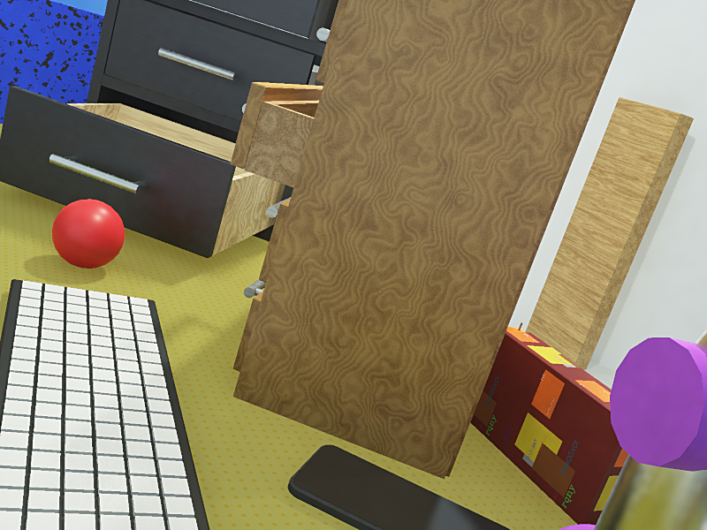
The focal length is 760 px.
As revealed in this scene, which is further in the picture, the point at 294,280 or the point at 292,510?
the point at 294,280

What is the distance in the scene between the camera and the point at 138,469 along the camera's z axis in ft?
1.55

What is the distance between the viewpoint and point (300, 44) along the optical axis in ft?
3.40

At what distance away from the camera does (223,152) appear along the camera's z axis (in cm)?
113.1

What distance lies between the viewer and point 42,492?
0.43 m

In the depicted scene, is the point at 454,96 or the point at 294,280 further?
the point at 294,280

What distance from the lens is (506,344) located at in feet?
2.29

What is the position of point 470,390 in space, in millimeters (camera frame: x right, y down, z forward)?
(91, 98, 590)

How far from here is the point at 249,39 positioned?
103.8 centimetres

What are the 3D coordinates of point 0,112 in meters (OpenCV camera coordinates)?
(-0.599, -0.259, 1.282)

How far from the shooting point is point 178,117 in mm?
1362

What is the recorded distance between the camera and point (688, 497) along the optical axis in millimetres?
451

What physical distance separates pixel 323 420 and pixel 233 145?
60.9 cm

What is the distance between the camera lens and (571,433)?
0.62 metres

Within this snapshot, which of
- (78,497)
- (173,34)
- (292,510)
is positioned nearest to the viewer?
(78,497)

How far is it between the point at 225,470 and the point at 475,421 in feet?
0.92

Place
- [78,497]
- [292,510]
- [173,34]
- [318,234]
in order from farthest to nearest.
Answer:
1. [173,34]
2. [318,234]
3. [292,510]
4. [78,497]

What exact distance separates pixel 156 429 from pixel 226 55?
2.188ft

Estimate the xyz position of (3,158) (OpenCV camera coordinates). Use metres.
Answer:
(-0.428, -0.130, 0.922)

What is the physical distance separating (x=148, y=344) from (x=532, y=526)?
34.3 cm

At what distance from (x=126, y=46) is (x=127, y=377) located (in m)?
0.66

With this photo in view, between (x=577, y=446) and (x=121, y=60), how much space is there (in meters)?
0.82
